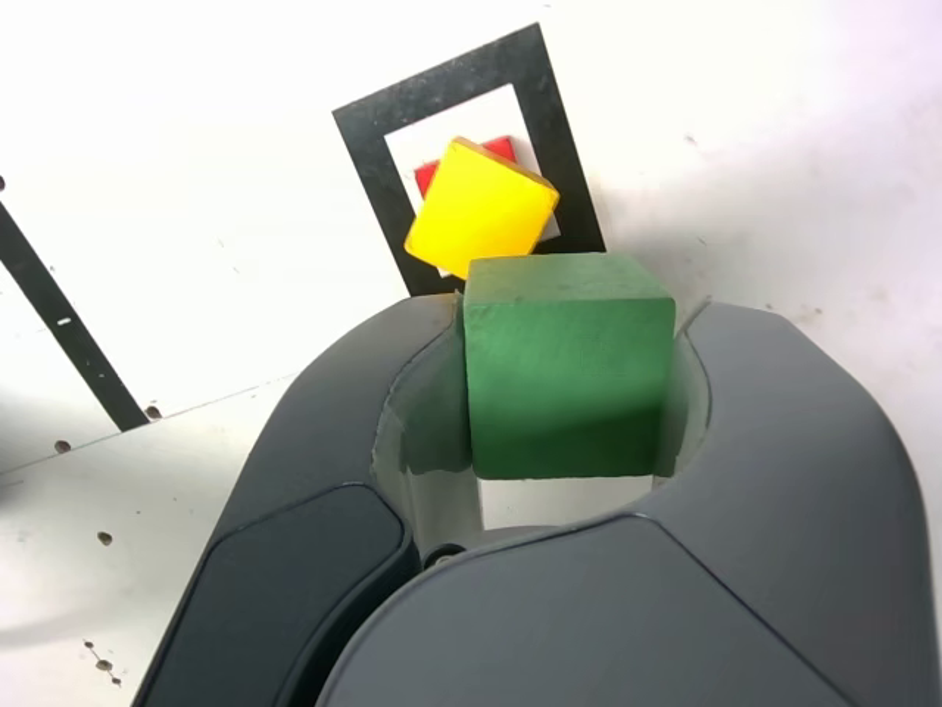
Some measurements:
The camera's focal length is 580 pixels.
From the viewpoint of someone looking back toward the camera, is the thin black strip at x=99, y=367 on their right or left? right
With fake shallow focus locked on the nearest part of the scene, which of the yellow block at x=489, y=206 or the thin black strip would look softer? the thin black strip
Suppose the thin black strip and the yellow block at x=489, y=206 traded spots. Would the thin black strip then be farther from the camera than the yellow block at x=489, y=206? no
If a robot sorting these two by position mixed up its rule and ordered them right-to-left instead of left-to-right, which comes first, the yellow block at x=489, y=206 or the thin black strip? the yellow block
